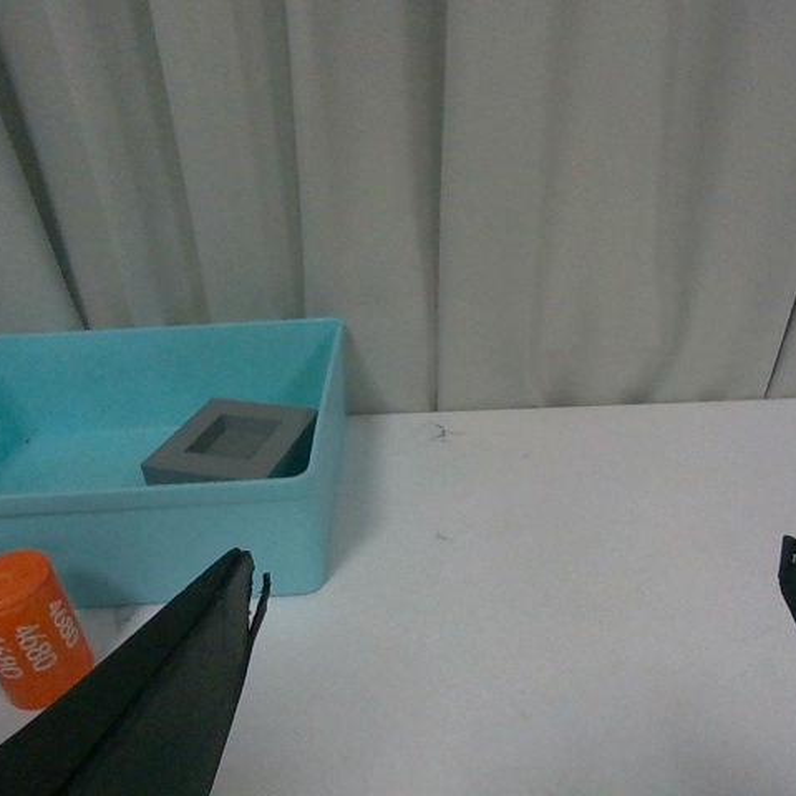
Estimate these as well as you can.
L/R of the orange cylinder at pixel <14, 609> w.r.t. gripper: Left.
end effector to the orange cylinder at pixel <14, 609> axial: 16.0 centimeters.
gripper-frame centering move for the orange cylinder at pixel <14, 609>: Left by 22.6 centimeters and down by 18.7 centimeters.
